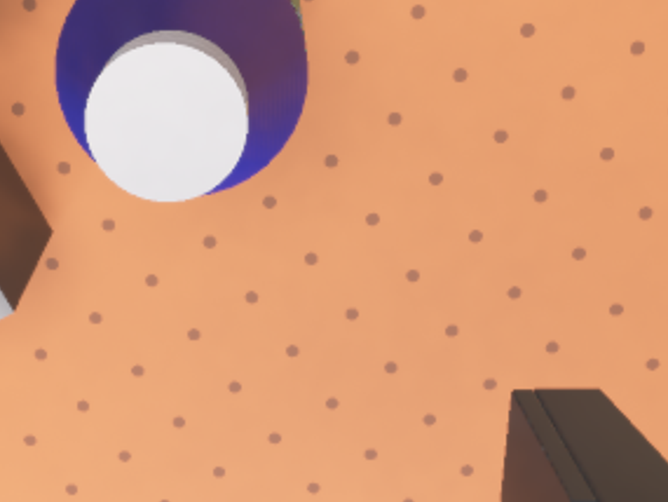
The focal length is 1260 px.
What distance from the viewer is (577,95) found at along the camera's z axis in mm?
374

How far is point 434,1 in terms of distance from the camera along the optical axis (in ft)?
1.190

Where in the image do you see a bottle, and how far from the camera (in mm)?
(186, 55), 227 mm

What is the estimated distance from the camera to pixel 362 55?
1.203 ft

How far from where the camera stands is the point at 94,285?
38.7 cm

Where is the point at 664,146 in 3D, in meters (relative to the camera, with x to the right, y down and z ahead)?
(0.095, -0.030, 0.381)

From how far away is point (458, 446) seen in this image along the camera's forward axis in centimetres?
41.2

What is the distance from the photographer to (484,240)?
388 mm

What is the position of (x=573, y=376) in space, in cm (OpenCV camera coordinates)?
(7.4, 3.9, 40.5)

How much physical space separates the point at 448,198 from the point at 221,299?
76mm

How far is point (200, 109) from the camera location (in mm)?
230

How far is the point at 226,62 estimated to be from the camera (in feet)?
0.767
